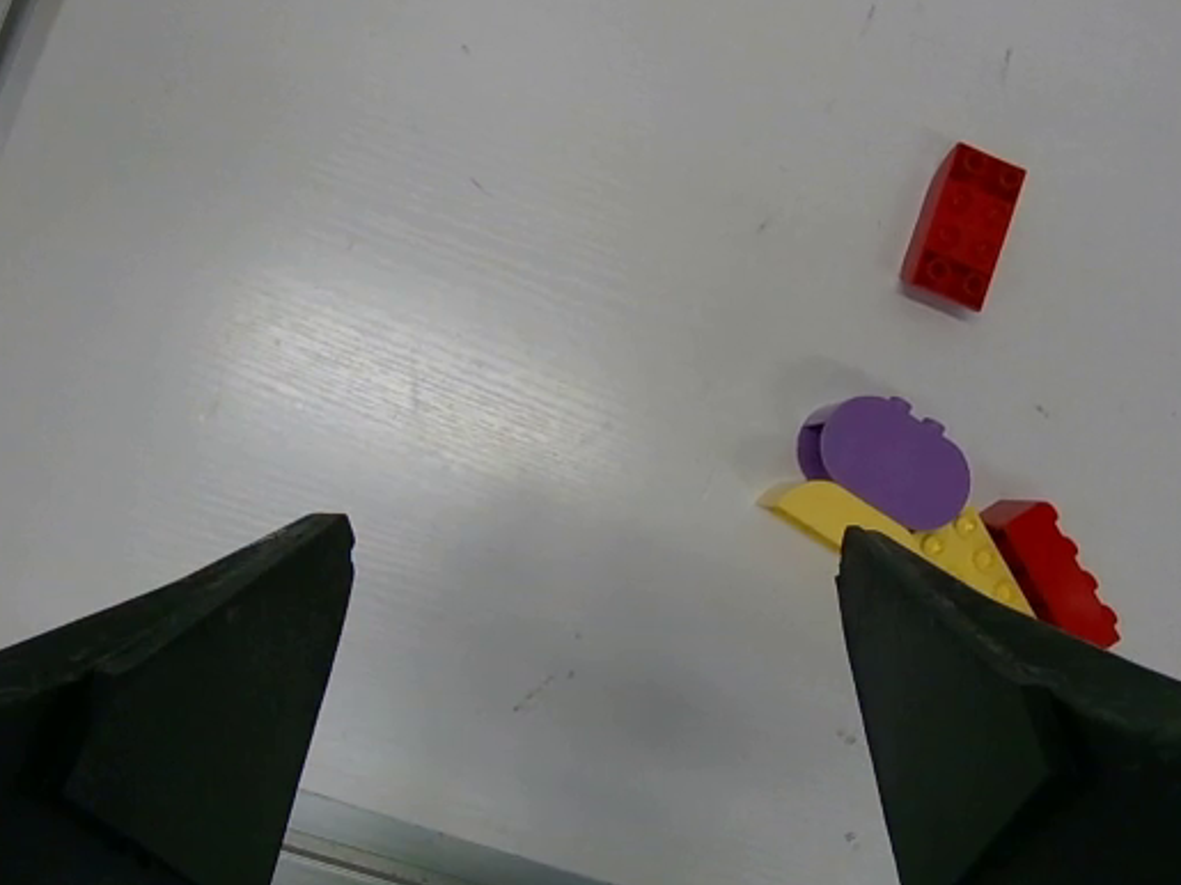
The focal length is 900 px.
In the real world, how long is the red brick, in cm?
6.4 centimeters.

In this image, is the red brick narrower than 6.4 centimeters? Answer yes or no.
Yes.

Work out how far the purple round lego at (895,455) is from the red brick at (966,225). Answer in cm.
10.1 centimeters.

